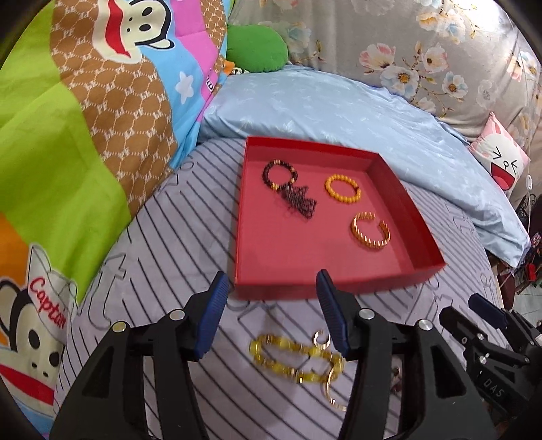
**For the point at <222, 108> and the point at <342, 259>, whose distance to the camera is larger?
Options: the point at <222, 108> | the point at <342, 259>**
the point at <222, 108>

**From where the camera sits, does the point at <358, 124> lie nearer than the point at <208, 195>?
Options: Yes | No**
No

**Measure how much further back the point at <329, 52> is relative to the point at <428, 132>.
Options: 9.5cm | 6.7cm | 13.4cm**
13.4cm

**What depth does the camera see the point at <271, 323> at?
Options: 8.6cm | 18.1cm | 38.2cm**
18.1cm

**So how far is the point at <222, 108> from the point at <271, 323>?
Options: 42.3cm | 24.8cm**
42.3cm

